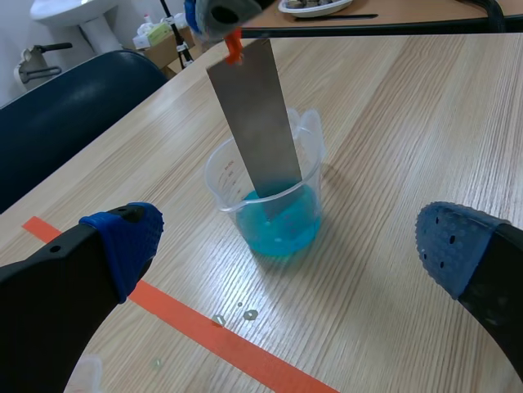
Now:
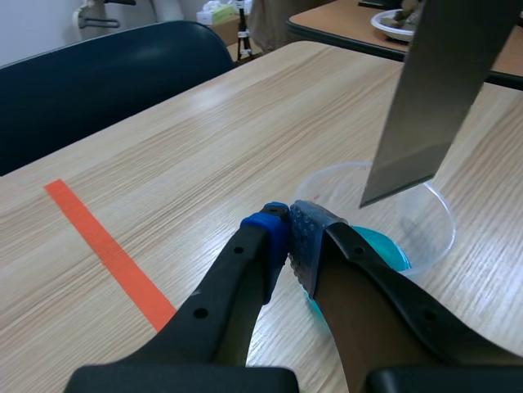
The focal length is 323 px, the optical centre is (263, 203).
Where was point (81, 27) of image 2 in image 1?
[24, 82]
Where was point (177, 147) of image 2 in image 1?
[129, 162]
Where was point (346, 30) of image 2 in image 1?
[260, 21]
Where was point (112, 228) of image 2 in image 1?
hidden
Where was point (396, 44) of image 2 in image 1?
[304, 22]
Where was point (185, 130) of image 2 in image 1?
[133, 146]
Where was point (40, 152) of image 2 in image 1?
[12, 201]
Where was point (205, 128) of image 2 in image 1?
[150, 140]
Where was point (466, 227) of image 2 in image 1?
[369, 157]
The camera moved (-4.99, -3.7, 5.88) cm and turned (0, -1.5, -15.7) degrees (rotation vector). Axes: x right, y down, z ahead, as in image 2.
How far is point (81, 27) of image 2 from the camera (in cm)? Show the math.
In image 1: (24, 82)
Lens distortion: small
Corrected for the turn = (24, 82) rotated by (0, 1.5, 15.7) degrees = (77, 26)
Shift in x = 77 - 81 = -4 px, too small to triangulate
Estimated depth: about 165.4 cm
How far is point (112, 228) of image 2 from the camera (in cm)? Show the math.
In image 1: hidden, so can't triangulate
Estimated depth: about 31.8 cm
